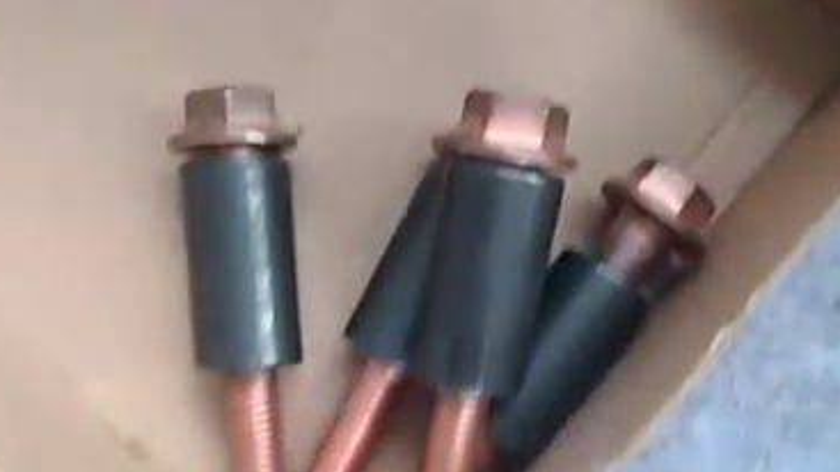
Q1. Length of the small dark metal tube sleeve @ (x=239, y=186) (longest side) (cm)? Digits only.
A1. 3.5

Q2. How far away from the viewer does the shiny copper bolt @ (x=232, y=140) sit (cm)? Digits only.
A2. 15.8

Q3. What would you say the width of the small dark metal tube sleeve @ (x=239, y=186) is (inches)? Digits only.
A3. 0.6

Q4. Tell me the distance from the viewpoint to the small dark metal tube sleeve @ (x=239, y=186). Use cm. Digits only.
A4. 16.1

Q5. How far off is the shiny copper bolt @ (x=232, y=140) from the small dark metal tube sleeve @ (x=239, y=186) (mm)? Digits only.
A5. 7

